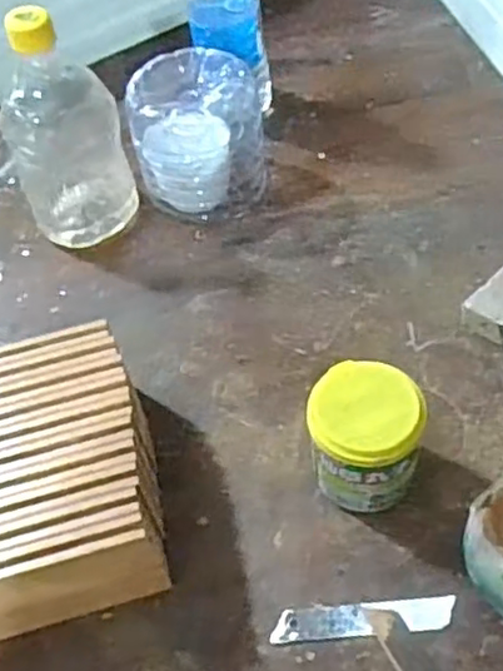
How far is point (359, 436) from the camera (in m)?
0.434
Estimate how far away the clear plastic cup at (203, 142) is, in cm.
63.7
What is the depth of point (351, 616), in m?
0.442
